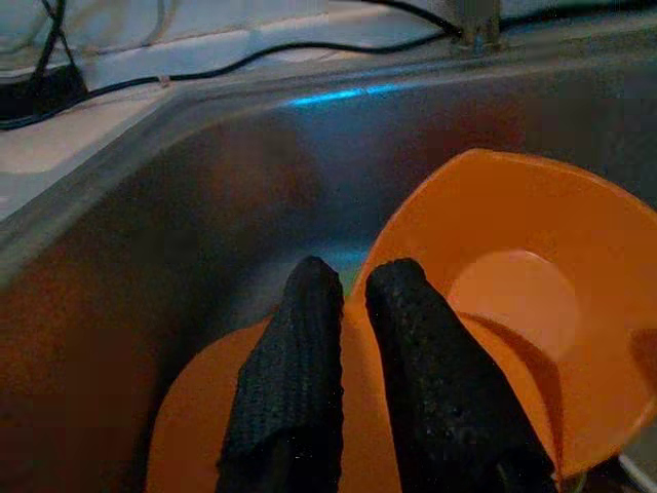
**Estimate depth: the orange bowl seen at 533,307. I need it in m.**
Around 0.252m.

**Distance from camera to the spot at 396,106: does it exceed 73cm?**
No

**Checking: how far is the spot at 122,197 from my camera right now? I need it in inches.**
10.1in, roughly.

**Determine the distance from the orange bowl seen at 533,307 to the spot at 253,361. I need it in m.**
About 0.232m, straight-line.

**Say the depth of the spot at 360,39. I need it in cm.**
36.2cm from the camera.

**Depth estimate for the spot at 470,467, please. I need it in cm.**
The camera is 5.4cm from the spot at 470,467.

